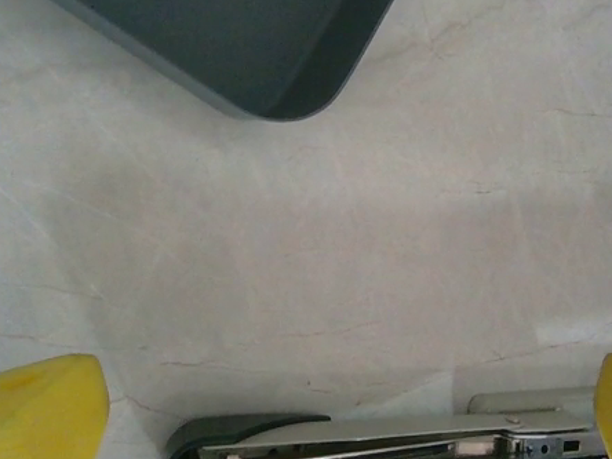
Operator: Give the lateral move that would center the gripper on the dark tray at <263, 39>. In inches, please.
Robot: left: 1.3 in
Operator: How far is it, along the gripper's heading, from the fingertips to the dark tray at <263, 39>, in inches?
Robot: 5.8 in
